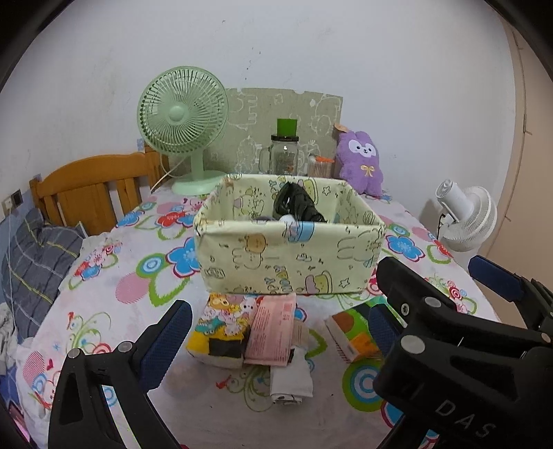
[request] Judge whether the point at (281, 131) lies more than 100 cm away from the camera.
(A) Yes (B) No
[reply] B
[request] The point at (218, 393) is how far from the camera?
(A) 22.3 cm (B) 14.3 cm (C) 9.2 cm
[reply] B
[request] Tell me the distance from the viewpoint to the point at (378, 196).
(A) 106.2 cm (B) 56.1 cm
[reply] B
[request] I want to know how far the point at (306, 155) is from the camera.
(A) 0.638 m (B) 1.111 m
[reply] A
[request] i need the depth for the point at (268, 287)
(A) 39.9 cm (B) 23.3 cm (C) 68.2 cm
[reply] B
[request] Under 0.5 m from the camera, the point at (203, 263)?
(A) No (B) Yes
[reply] B
